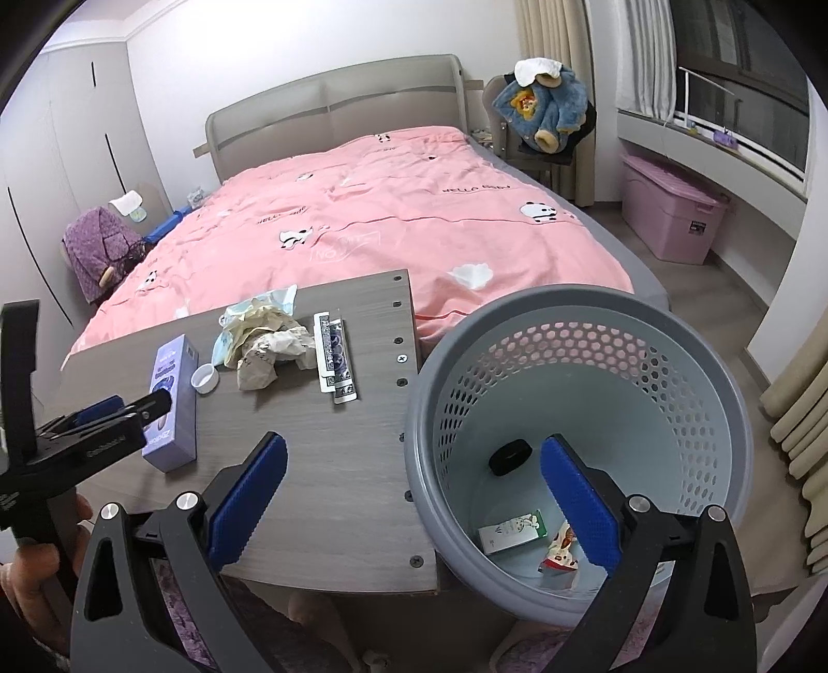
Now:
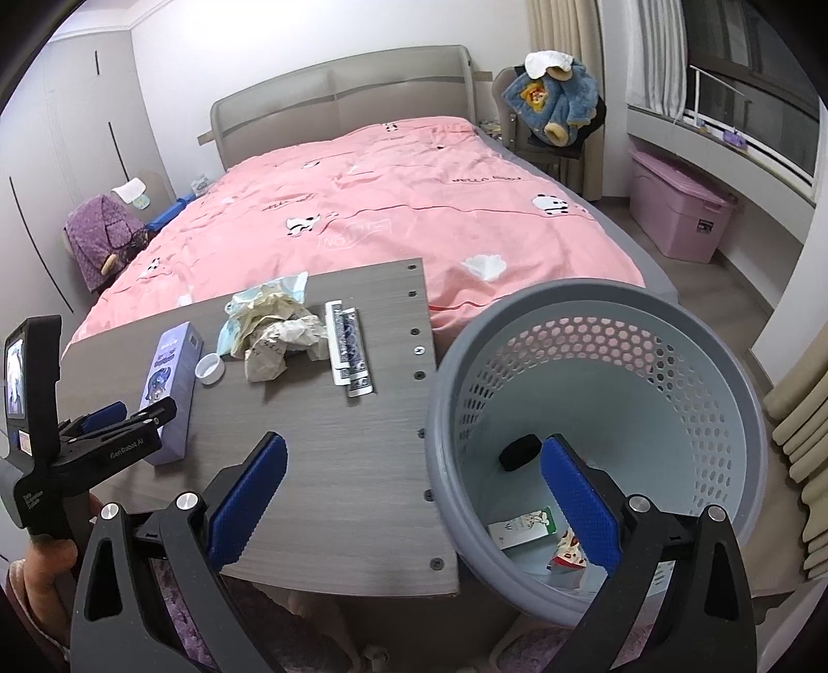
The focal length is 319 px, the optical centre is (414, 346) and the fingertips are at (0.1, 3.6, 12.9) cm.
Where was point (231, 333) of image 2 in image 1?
[225, 344]
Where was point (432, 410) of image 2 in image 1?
[411, 414]
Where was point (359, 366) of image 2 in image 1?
[345, 374]
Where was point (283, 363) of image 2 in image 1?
[273, 372]
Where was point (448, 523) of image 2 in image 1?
[426, 522]
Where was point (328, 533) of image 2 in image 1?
[317, 532]
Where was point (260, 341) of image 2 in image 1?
[250, 351]
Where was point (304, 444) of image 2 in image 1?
[294, 448]
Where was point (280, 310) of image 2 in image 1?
[269, 322]
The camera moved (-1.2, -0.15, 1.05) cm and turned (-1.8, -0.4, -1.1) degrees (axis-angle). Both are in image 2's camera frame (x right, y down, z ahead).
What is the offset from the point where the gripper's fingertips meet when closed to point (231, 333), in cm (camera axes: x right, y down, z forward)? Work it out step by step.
Same point in image 1: (225, 344)
Lens distortion: too large to triangulate
Depth ~ 27.4 cm
Right of the camera ~ -17.8 cm
Down from the camera ~ -1.3 cm
From the fingertips = (right, down, depth) - fingertips = (-17.8, -1.3, 27.4) - (0.1, 3.6, 12.9) = (-17.9, -4.9, 14.5) cm
Would closing now pinch that exact spot? no
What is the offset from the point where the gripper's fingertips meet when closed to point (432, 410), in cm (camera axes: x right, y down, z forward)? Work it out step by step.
Same point in image 1: (411, 414)
Lens distortion: small
With the camera's turn undone = (411, 414) rotated by (1.8, 0.4, 1.1) degrees = (412, 404)
Parallax in x = 412 - 432 = -20 px
Pixels from centre = 412 - 414 = -2 px
Depth = (focal length * move right - pixels from centre * move ahead) / parallax = (319 * (-1.2) - (-2) * 1.05) / (-20) = (-382.8 - (-2.1)) / (-20) = -380.7 / (-20) = 19.0 cm
Right of the camera = (x - centre x) * depth / focal length = (432 - 414) * 19.0 / 319 = 1.1 cm
Down from the camera = (y - centre y) * depth / focal length = (410 - 346) * 19.0 / 319 = 3.8 cm
From the fingertips = (right, down, depth) - fingertips = (1.1, 3.8, 19.0) - (0.1, 3.6, 12.9) = (1.0, 0.2, 6.1) cm
Would closing now pinch that exact spot? no
